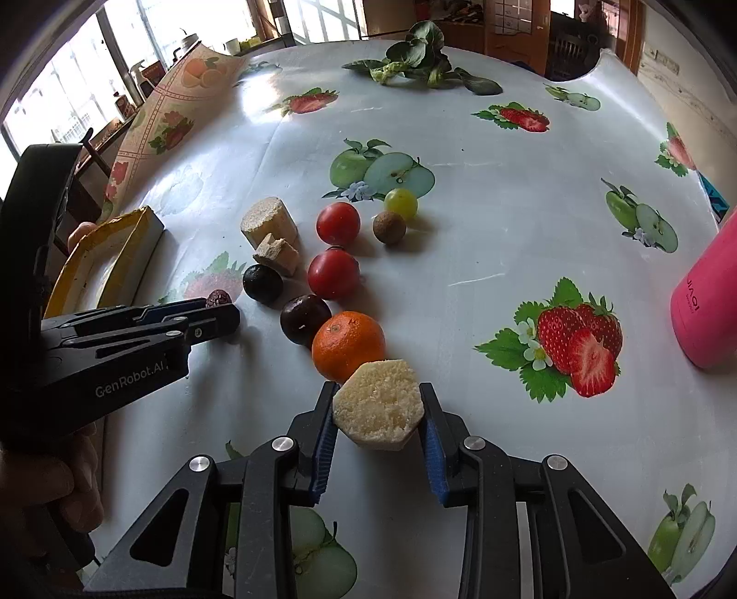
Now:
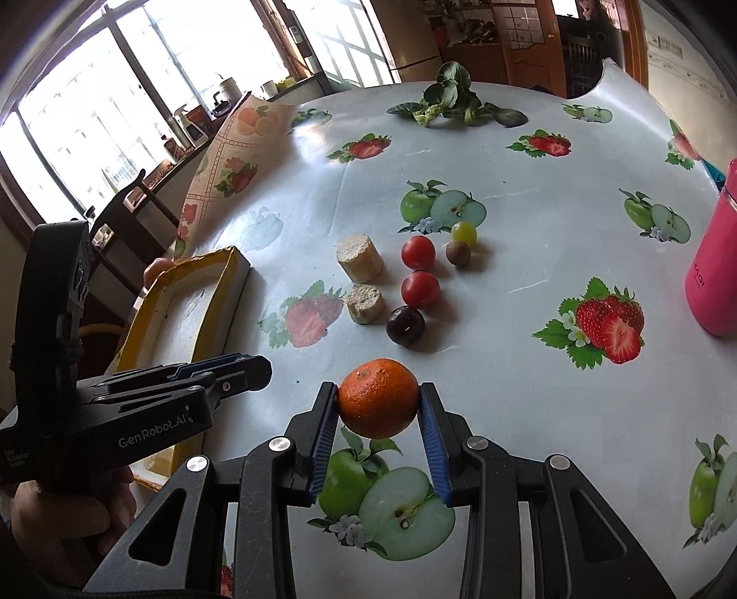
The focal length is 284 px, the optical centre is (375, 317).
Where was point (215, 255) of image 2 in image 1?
[131, 216]
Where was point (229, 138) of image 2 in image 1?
[170, 91]
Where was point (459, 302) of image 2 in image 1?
[382, 292]
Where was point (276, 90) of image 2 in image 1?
[239, 49]
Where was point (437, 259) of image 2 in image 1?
[361, 234]
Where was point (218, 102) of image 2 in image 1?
[177, 58]
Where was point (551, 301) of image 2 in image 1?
[506, 303]
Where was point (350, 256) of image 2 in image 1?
[254, 225]
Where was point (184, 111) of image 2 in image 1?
[142, 67]
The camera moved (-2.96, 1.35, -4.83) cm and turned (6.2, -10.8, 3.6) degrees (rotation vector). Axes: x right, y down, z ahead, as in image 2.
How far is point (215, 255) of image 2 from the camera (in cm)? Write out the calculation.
Same point in image 1: (131, 216)
Lens distortion: too large to triangulate
Estimated depth ≈ 33.2 cm
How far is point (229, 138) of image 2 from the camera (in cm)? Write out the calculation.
Same point in image 1: (170, 91)
Lens distortion: too large to triangulate
Estimated depth ≈ 42.1 cm
